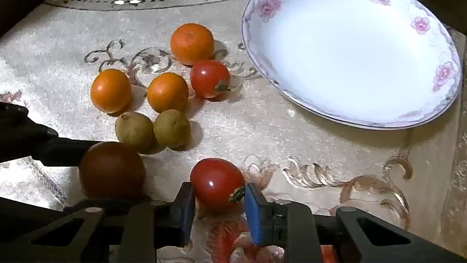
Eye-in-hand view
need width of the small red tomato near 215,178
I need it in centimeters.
Around 2.5 cm.

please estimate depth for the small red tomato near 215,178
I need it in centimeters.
Around 15.2 cm.

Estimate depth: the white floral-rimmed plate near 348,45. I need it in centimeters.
Around 23.3 cm.

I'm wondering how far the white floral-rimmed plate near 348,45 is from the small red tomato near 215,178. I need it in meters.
Around 0.166 m.

